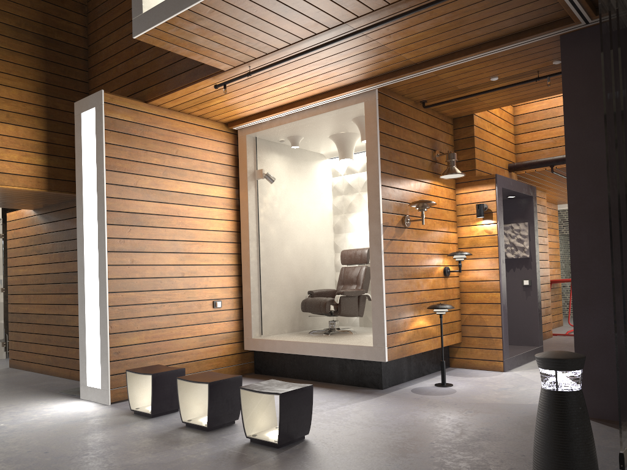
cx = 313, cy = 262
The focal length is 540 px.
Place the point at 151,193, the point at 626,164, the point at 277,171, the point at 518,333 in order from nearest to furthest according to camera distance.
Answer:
the point at 626,164
the point at 151,193
the point at 277,171
the point at 518,333

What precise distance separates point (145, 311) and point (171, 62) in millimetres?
2524

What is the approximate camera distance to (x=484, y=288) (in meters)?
6.44

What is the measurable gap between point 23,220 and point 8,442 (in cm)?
441

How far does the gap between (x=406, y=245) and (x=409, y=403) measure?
165 cm

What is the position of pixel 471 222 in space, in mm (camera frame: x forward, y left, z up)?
(6540, -1901, 478)

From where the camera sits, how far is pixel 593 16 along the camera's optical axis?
395cm

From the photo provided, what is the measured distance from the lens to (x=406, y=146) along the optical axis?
579cm

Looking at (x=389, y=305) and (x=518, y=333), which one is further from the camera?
(x=518, y=333)

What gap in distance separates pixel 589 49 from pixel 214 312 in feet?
14.7

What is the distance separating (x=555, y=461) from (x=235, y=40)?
3.70m

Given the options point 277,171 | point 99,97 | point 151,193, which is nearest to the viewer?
point 99,97

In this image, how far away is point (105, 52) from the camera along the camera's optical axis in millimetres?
6221

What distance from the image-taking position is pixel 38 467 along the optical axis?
3499 millimetres

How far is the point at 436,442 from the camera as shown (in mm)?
3746

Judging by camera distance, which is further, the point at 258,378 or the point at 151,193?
the point at 258,378

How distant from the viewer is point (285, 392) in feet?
12.2

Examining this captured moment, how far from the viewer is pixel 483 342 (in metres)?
6.44

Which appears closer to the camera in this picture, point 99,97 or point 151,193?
point 99,97

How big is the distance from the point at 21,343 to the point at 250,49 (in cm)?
564

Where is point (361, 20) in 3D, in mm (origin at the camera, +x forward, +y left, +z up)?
(4022, -356, 1793)

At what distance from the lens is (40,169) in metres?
5.99

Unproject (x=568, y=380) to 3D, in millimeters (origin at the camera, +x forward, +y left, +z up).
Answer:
(3027, -1423, -664)
